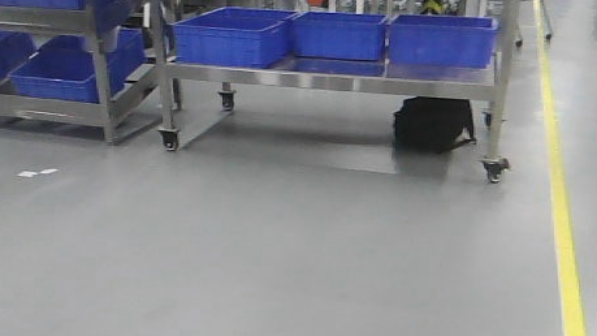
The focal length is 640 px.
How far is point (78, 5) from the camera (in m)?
2.75
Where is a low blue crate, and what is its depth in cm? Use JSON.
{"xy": [228, 37], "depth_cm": 268.7}
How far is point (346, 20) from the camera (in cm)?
296.0
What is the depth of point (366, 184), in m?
2.53
